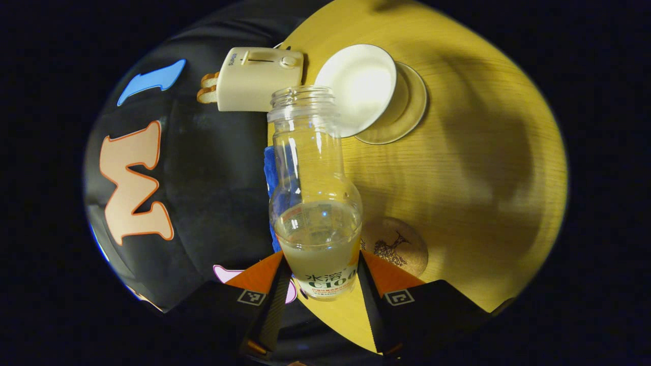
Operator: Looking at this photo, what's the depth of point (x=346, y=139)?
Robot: about 18.1 cm
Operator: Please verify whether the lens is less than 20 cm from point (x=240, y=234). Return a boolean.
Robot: false
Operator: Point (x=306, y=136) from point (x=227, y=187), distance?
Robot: about 39.6 cm
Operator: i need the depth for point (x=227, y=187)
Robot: about 37.8 cm
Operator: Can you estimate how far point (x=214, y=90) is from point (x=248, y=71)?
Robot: about 10.4 cm
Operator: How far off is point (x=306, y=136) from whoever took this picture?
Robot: about 7.3 cm
